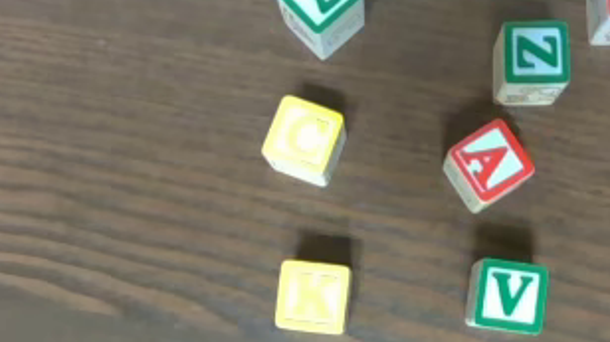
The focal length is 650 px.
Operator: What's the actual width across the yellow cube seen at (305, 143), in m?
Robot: About 0.032m
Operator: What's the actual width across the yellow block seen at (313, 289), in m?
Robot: About 0.030m
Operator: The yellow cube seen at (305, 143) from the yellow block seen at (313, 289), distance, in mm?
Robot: About 66mm
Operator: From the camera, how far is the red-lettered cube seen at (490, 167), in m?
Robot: About 0.287m
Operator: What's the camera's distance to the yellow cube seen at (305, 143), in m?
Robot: About 0.289m
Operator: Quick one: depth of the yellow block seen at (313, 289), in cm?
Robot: About 28.3cm
